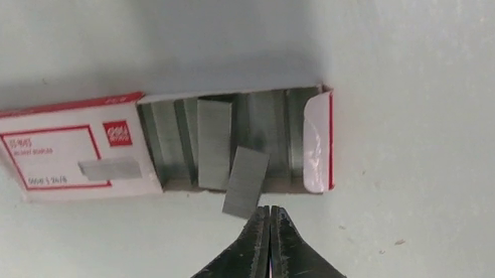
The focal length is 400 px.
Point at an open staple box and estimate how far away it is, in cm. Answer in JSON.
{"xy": [69, 154], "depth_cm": 15.5}
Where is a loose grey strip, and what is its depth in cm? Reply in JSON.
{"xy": [245, 181], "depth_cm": 14.9}
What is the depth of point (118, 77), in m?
0.148
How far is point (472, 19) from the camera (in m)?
0.121
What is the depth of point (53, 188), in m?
0.164
